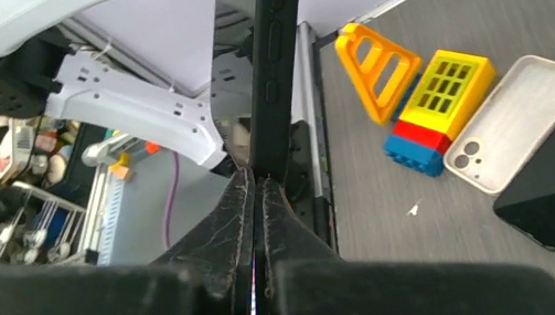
Operator: What distance is the spot at (285, 201) from the camera at?
1. 0.116 m 2. 0.025 m 3. 0.042 m 4. 0.070 m
Robot: 1.
Operator: What's the range from the camera to the spot at (429, 31)?
1. 0.306 m 2. 0.629 m
Robot: 2.
Operator: Does the spot at (446, 248) lie farther from the camera than the spot at (363, 45)?
1. Yes 2. No
Robot: 2.
